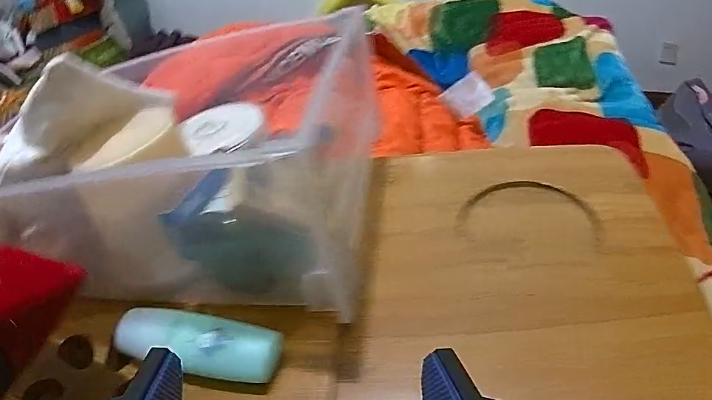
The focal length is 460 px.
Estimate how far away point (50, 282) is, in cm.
14.0
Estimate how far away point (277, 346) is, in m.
0.160
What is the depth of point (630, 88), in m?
0.487
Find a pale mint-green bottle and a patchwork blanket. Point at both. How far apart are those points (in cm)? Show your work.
Pale mint-green bottle: at (200, 345), depth ≈ 16.0 cm
Patchwork blanket: at (544, 63), depth ≈ 56.6 cm
Gap across the image ≈ 50.3 cm
Depth gap = 56.6 - 16.0 = 40.6 cm
Straight-line distance = √(gap across the image² + depth gap²) = √(50.3² + 40.6²) = 64.6 cm
